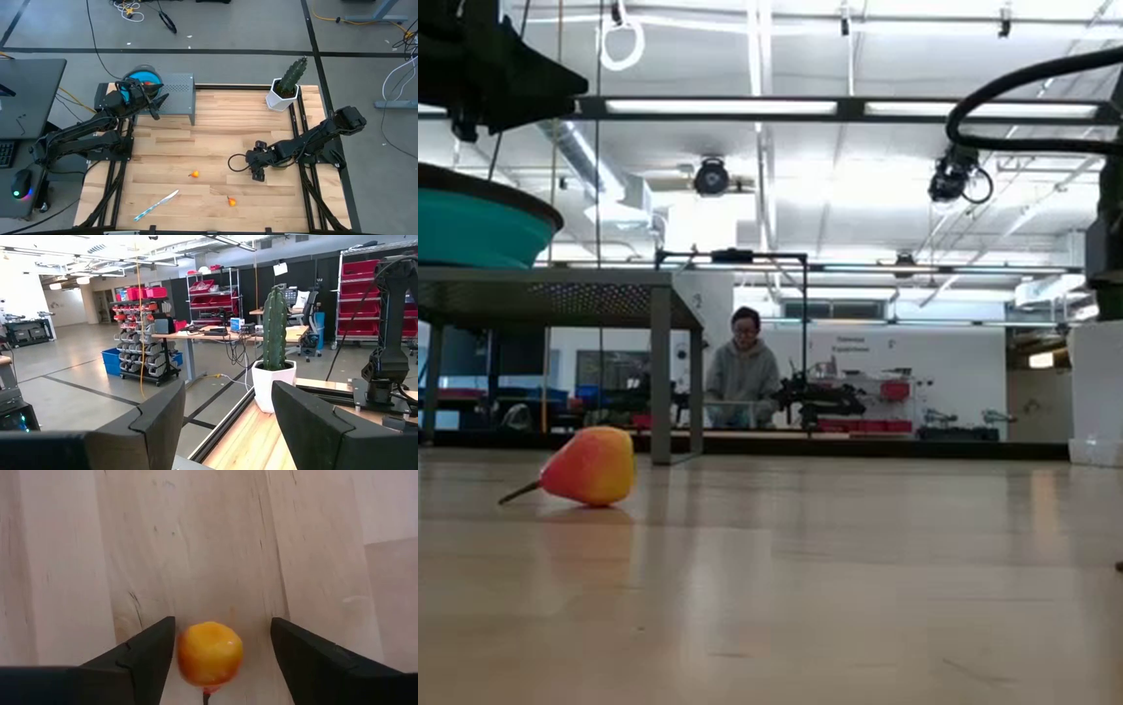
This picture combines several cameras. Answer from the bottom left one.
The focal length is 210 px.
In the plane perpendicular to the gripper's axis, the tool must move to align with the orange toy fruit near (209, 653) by 0.009 meters to the left and 0.000 meters down.
